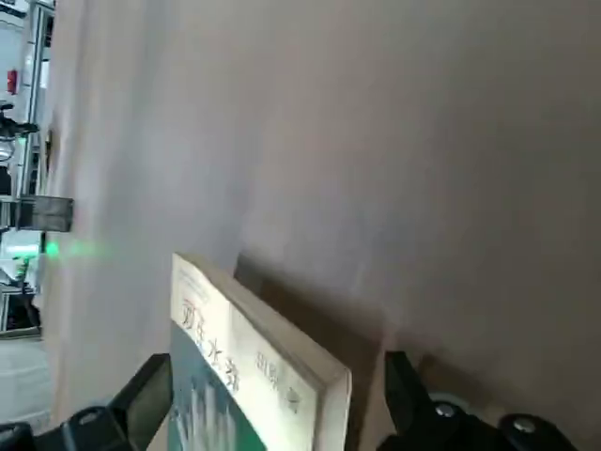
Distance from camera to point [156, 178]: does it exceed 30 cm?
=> Yes.
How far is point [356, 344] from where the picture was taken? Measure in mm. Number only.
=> 163
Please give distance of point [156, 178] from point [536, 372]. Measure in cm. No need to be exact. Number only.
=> 37
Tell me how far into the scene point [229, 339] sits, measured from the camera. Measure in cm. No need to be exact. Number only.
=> 18
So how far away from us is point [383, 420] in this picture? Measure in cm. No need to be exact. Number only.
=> 15
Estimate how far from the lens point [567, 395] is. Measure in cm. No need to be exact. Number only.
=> 10
